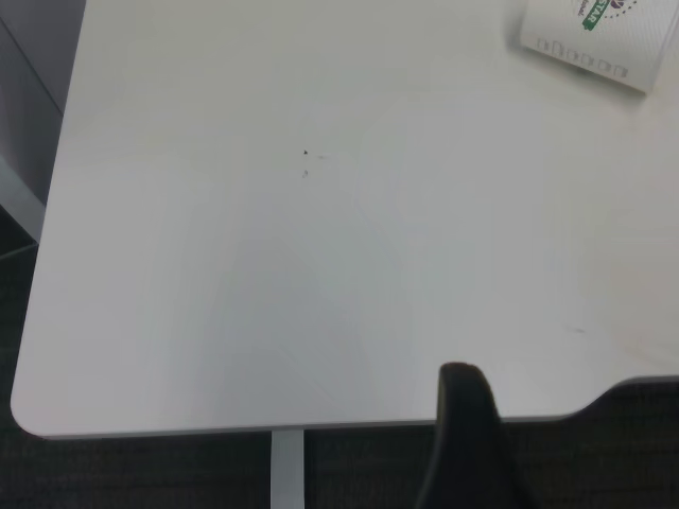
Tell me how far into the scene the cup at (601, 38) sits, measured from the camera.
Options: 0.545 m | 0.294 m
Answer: 0.545 m
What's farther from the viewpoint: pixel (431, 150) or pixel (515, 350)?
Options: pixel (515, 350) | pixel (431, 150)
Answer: pixel (431, 150)
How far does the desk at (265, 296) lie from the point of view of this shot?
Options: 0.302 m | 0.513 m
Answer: 0.513 m
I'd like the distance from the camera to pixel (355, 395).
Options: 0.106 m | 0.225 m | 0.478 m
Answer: 0.478 m
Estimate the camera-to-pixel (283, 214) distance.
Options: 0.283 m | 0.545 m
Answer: 0.545 m
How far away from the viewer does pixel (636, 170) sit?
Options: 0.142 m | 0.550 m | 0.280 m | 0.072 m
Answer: 0.550 m
